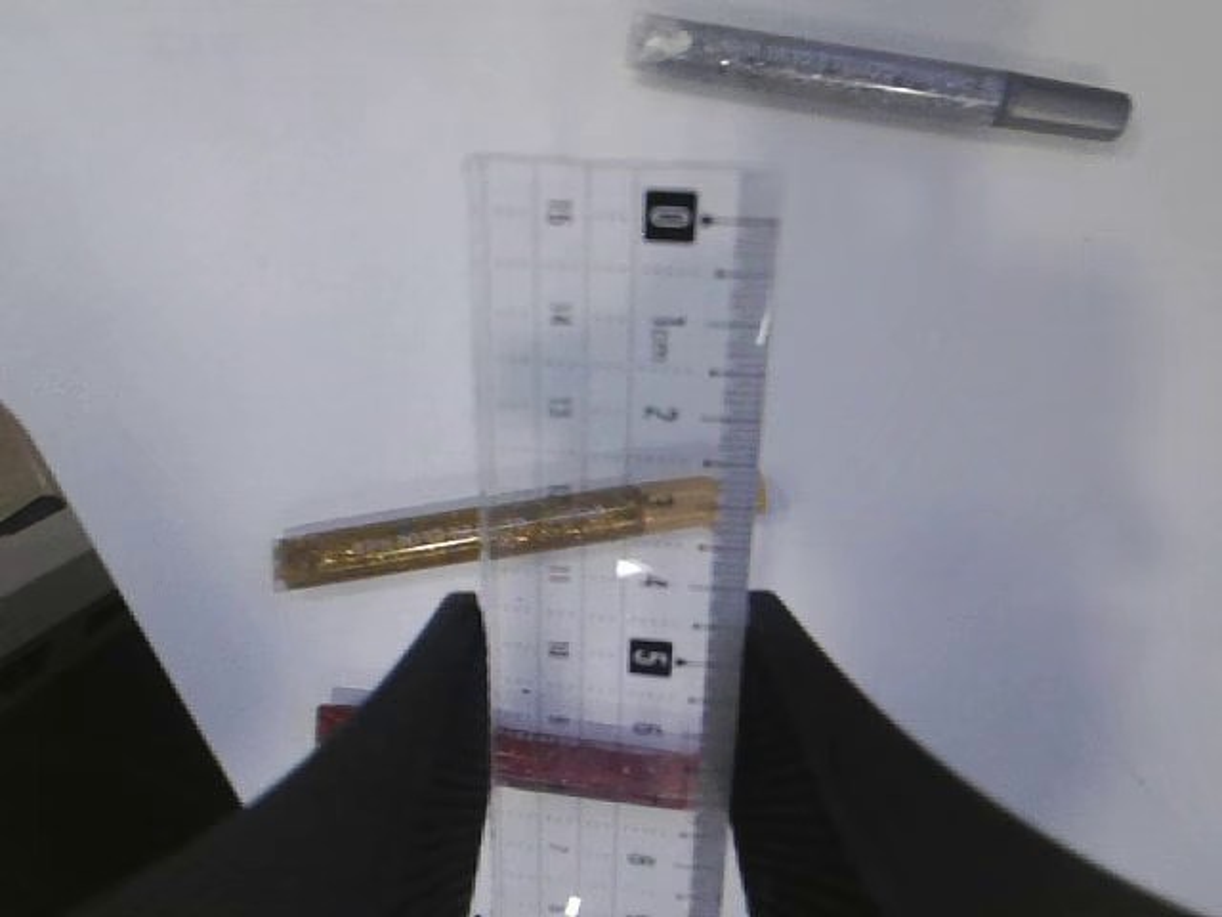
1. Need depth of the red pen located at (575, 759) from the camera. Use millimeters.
Roughly 118 mm.
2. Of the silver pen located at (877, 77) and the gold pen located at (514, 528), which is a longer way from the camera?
The silver pen, by depth.
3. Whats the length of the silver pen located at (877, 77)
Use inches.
That's around 5.1 in.
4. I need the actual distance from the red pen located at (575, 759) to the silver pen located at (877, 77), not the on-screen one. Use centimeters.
Straight line: 19.7 cm.
